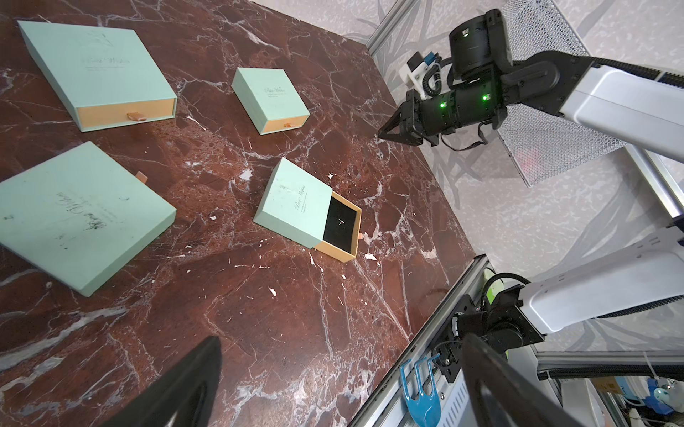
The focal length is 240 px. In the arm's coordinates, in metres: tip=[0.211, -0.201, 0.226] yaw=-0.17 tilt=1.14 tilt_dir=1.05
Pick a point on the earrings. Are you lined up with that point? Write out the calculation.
Earrings: pixel (341, 222)
Spot straight below the gripper: (214, 362)
Gap right in the picture ≈ 0.139 m
Gap up in the picture ≈ 0.186 m
Picture right, in the arm's axes = (cos(yaw), sin(yaw)) = (cos(-0.17), sin(-0.17)) = (0.986, -0.169)
Picture up, in the arm's axes = (-sin(yaw), cos(yaw)) = (0.169, 0.986)
Move = gap right · picture right + gap up · picture up = 0.139 · (0.986, -0.169) + 0.186 · (0.169, 0.986) = (0.168, 0.160) m
Goal = tip + move = (0.211, -0.201) + (0.168, 0.160) = (0.379, -0.041) m
Length of the move = √(0.168² + 0.160²) = 0.232 m
Lined up (within 0.02 m)? 0.232 ≥ 0.02, so no
